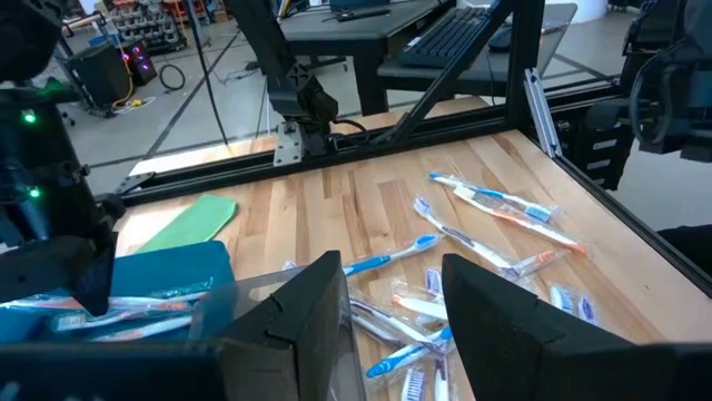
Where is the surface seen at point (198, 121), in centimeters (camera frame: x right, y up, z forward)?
(-146.3, 74.5, 326.8)

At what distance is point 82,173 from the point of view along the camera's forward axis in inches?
12.96

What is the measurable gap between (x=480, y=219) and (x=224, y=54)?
4.913 m

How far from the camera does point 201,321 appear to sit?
31.9cm

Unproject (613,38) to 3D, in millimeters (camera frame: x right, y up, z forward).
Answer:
(2364, 1535, 3310)

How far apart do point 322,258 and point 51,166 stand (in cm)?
31.6

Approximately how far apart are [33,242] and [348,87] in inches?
118.87

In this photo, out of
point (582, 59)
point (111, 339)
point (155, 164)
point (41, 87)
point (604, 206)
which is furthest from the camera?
point (582, 59)

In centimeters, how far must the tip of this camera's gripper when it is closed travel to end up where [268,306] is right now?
4.8

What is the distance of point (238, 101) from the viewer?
347.4cm

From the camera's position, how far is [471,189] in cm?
52.0

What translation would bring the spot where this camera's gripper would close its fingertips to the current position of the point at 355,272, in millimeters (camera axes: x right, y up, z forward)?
(-14, -61, 313)

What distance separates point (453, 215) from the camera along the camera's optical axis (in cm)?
48.8

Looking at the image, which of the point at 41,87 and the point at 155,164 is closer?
the point at 41,87

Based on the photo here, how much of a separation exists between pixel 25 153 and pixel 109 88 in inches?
165.73

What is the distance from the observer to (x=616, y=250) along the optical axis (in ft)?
1.311

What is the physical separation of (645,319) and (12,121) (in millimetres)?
561

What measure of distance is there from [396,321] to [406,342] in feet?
0.069

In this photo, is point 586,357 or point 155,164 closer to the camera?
point 586,357

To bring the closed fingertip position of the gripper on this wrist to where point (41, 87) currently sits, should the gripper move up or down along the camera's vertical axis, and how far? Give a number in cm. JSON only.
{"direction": "up", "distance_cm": 11.6}

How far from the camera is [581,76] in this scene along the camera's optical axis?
2767 mm

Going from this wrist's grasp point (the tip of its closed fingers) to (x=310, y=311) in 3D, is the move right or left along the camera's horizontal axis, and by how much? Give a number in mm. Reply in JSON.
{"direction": "left", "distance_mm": 19}

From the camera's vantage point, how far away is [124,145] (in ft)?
10.152

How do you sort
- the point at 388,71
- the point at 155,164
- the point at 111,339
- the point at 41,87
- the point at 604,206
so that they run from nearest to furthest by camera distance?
the point at 41,87 → the point at 111,339 → the point at 604,206 → the point at 155,164 → the point at 388,71

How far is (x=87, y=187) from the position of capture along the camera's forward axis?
329 millimetres

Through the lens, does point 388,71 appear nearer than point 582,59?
Yes

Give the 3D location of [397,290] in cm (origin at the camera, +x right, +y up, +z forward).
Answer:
(4.3, -9.7, 40.4)
